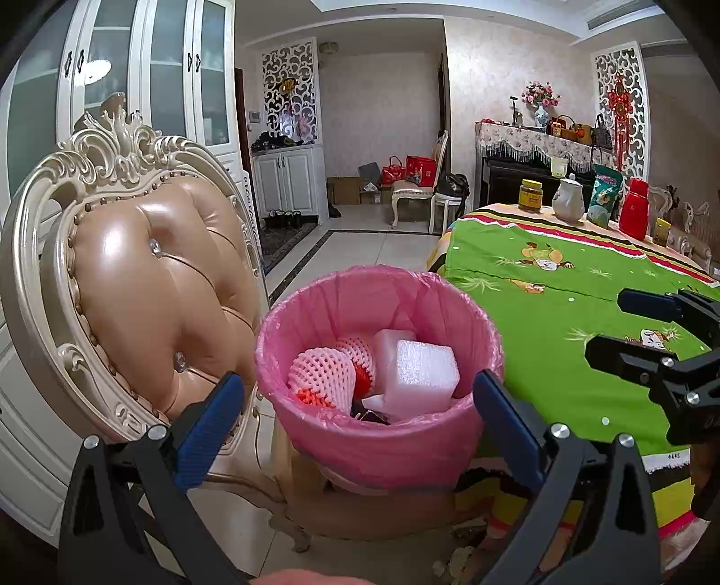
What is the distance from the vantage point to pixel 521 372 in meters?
0.244

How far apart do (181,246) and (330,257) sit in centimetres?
214.3

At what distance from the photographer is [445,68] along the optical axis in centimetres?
210.2

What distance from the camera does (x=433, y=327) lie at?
13.47 inches

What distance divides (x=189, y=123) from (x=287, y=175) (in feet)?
6.427

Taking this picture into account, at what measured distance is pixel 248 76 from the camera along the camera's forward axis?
93.06 inches

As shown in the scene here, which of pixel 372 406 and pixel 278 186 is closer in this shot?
pixel 372 406

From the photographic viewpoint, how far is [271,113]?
2.809 meters

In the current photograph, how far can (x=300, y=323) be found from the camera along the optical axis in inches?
13.00

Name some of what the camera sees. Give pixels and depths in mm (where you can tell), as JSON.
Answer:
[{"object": "green packet", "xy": [605, 200]}, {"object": "yellow-lidded jar", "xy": [530, 196], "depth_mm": 777}, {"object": "ornate cream chair", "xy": [149, 279], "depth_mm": 215}, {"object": "red flask", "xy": [633, 215]}, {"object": "cream jug", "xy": [568, 200], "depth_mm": 689}, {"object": "pink liner", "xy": [383, 432], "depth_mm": 167}]

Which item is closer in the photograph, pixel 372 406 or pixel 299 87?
pixel 372 406

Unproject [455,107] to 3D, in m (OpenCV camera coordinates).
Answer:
(0.957, -1.888, 2.178)

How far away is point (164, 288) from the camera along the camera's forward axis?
23.3 cm

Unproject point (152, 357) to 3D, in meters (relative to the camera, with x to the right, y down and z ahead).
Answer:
(-0.195, 0.057, 0.204)

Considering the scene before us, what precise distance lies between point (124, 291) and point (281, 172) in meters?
3.181

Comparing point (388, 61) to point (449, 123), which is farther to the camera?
point (388, 61)

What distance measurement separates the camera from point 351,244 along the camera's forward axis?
2.641m

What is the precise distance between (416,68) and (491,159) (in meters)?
2.033
